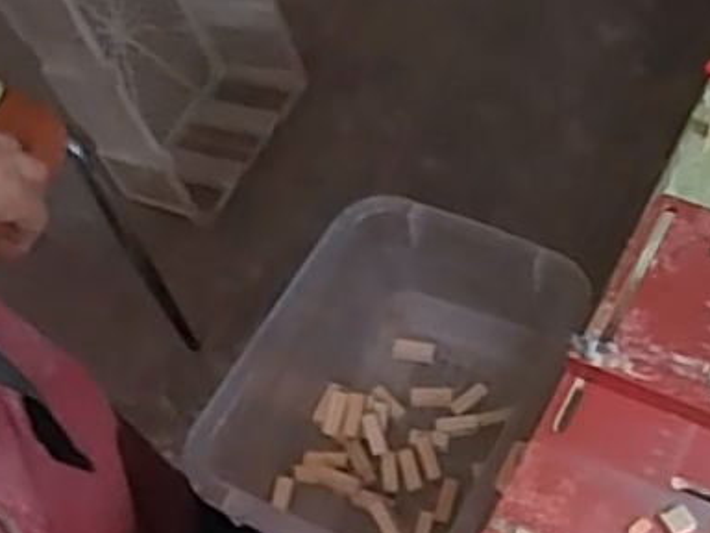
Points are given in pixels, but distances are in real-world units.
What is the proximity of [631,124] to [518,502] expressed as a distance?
1.394 m

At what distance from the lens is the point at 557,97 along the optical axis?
1.797m

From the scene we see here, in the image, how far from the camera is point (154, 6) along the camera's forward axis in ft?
5.412

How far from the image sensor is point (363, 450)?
0.729 metres

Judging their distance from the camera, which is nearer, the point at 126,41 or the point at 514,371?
the point at 514,371

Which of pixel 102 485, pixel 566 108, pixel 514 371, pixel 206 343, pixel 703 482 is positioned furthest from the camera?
pixel 566 108

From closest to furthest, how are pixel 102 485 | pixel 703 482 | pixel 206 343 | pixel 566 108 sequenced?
pixel 703 482 → pixel 102 485 → pixel 206 343 → pixel 566 108

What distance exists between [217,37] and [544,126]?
56.3 centimetres

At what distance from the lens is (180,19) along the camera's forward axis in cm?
166.2

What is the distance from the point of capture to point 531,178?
1.802 m

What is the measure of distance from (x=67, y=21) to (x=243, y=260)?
0.429 metres

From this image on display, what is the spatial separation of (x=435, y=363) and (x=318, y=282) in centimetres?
11.0

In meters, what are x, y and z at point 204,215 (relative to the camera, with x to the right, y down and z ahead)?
(-0.226, -0.077, 1.643)

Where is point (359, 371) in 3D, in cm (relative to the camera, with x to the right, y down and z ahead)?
(0.4, 7.6, 77.2)

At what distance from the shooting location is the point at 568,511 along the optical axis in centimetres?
43.9

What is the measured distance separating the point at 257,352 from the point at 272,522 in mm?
110

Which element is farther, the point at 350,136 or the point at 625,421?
the point at 350,136

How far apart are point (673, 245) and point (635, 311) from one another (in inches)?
1.75

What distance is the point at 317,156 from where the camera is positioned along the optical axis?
1.684 metres

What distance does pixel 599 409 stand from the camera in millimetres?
469

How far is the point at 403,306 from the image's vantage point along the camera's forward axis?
79.3cm

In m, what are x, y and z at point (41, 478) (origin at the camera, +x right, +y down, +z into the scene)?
(-0.148, 0.101, 0.520)
